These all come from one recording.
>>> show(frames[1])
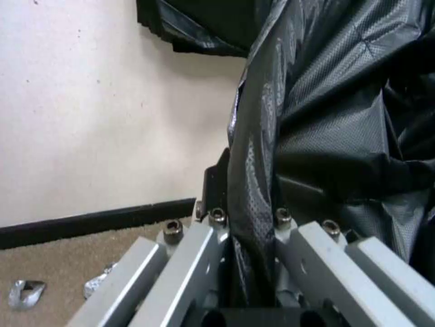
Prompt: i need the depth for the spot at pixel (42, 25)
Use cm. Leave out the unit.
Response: 35.2

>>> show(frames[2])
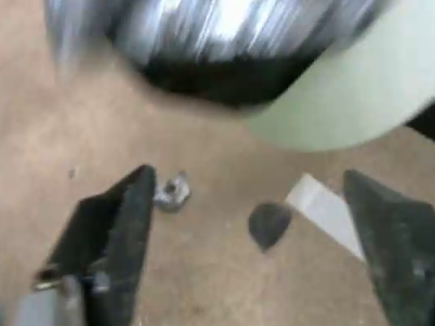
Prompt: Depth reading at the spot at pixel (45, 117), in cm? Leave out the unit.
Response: 73.8

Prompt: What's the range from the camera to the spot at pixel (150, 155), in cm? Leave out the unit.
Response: 62.6

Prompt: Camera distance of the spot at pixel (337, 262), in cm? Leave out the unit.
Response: 50.4

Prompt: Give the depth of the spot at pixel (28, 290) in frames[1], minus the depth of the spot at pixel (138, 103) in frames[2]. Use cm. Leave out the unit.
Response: -20.2

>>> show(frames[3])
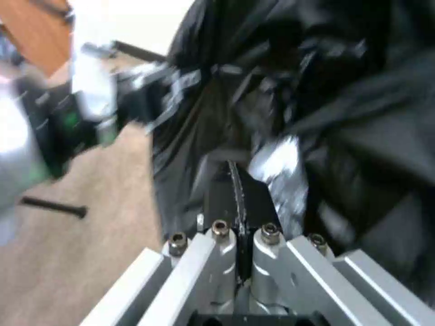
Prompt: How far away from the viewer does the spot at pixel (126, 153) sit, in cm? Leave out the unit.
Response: 88.7

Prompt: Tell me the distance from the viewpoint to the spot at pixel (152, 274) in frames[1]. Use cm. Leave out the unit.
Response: 8.3

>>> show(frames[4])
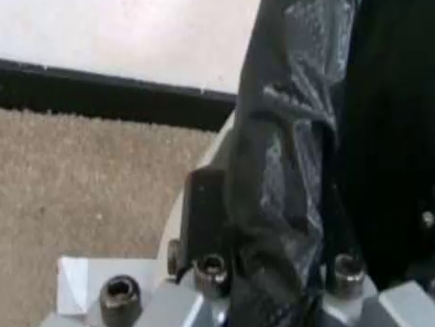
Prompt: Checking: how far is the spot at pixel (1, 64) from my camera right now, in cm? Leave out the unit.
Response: 55.3

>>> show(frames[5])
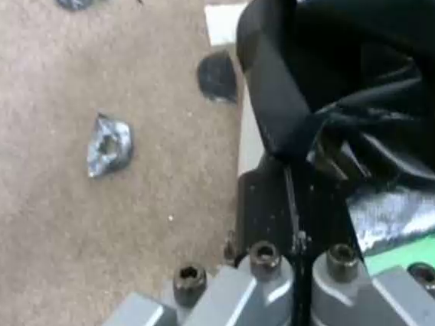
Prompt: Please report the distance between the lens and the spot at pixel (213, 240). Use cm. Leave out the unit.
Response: 41.9

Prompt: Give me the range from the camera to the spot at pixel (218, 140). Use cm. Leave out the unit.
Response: 46.3

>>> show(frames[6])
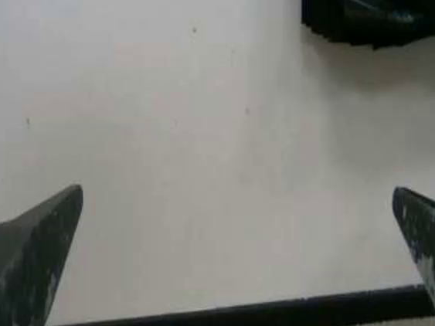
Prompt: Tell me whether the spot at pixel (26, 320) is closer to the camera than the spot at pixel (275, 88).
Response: yes

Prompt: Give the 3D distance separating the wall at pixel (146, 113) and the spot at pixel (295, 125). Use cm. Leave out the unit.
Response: 23.3

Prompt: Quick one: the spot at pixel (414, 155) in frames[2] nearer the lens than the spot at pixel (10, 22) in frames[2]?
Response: yes

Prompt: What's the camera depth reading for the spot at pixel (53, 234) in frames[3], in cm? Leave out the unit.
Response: 81.8

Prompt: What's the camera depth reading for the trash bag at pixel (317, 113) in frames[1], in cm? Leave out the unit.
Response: 16.1

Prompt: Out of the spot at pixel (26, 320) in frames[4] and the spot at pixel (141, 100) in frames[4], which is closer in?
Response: spot at pixel (26, 320) in frames[4]

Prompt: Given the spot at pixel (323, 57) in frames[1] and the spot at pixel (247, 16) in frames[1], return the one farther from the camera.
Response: spot at pixel (247, 16) in frames[1]

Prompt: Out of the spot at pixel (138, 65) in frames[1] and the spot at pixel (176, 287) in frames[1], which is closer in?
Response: spot at pixel (176, 287) in frames[1]

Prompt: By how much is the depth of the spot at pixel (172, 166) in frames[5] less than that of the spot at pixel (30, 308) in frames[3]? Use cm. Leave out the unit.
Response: 26.6

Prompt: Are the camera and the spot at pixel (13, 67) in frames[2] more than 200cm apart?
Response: no

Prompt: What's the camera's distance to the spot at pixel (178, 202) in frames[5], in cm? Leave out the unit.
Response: 43.3

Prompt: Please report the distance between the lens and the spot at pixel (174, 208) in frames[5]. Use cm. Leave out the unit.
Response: 43.1

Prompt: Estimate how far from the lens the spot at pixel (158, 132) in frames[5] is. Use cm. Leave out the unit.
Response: 46.0

